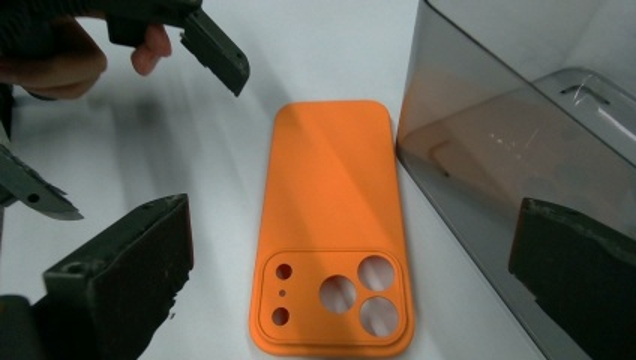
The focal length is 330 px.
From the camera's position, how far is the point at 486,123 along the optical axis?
0.380 ft

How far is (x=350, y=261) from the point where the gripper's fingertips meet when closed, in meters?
0.055

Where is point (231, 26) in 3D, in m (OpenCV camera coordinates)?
(-0.078, -0.140, 0.296)

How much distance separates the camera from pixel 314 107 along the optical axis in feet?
0.714

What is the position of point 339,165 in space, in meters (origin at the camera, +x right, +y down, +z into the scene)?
(0.013, -0.008, 0.190)

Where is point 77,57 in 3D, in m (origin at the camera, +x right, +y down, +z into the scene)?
(-0.136, -0.069, 0.183)

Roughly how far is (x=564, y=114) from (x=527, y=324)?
106 millimetres

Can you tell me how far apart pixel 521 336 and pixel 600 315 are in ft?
0.329

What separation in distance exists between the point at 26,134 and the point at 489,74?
30.6cm

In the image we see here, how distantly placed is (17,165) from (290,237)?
0.110m

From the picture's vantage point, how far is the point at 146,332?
0.065m

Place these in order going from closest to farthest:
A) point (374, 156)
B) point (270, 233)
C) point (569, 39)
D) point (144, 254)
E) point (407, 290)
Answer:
1. point (144, 254)
2. point (407, 290)
3. point (270, 233)
4. point (374, 156)
5. point (569, 39)

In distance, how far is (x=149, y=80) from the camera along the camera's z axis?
26.3 centimetres

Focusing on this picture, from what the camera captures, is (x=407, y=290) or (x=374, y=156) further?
(x=374, y=156)

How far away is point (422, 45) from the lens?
0.131m

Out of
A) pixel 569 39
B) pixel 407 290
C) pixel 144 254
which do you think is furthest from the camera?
pixel 569 39

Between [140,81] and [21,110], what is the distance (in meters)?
0.094

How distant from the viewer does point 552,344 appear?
0.450 feet

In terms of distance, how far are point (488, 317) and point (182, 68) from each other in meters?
0.274

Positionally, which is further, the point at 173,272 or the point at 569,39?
the point at 569,39

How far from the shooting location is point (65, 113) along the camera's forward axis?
24.9 cm

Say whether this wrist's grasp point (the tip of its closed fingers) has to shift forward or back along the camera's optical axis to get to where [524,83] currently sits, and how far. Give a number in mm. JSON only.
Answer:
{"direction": "back", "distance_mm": 19}

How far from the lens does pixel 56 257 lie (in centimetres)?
18.5

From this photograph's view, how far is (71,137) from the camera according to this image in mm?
236

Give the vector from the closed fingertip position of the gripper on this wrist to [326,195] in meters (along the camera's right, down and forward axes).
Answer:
(-0.004, 0.002, 0.067)

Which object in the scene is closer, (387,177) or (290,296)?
(290,296)

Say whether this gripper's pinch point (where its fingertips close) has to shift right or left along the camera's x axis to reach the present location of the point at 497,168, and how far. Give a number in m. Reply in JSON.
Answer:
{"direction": "right", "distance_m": 0.058}
